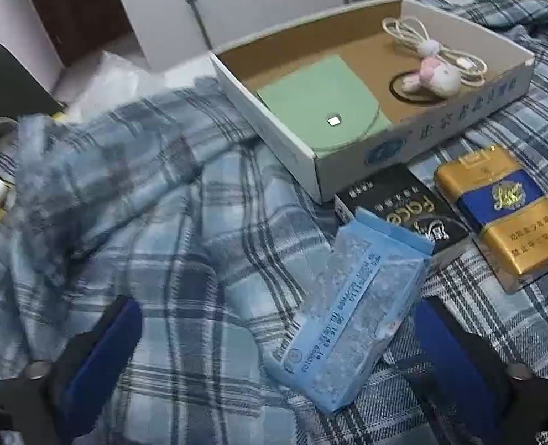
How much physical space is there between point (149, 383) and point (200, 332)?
0.04 meters

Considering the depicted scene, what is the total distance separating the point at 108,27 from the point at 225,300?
4.00 m

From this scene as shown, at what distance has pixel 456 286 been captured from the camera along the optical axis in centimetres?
15.5

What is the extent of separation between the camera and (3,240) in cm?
17.5

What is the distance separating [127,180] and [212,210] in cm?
6.5

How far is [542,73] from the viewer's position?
0.810 ft

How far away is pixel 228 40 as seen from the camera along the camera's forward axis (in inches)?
49.47

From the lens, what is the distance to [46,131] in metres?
0.29

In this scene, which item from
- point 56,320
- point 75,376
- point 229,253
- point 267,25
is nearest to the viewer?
point 75,376

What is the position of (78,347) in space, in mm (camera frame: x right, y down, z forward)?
(-52, 34, 76)

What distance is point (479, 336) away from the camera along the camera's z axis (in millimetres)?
79

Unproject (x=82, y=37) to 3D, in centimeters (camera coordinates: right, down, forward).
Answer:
(-217.3, -203.4, 295.0)

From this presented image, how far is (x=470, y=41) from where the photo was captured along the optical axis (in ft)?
0.86

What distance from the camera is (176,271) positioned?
17.1 centimetres

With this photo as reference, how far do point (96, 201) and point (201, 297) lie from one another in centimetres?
10.3

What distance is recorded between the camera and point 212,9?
1.14 metres

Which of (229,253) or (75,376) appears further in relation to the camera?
(229,253)

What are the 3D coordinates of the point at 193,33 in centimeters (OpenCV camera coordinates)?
(-32.9, -75.3, 119.0)

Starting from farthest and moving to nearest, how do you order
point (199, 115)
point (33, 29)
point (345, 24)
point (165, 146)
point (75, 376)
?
point (33, 29)
point (345, 24)
point (199, 115)
point (165, 146)
point (75, 376)

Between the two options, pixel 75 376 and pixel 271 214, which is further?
pixel 271 214

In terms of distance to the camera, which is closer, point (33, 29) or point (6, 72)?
point (6, 72)

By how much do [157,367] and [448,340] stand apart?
0.456 feet

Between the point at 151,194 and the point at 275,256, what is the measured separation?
97mm
